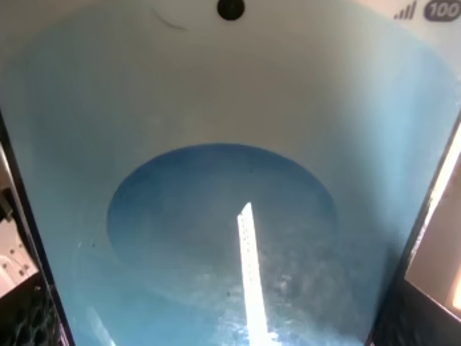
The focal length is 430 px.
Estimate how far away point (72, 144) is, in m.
0.067
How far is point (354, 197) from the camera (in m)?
0.071
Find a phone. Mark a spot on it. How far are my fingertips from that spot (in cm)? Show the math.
Where the fingertips would meet: pixel (214, 294), depth ≈ 9.5 cm
Phone: pixel (234, 92), depth ≈ 6.2 cm
Ahead = object depth − fingertip depth = 6.2 − 9.5 = -3.3 cm
Right of the fingertips ≈ 0.3 cm
Down from the fingertips ≈ -4.1 cm
Straight-line distance = √(ahead² + right² + down²) = √((-3.3)² + 0.3² + (-4.1)²) = 5.3 cm
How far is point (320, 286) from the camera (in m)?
0.082
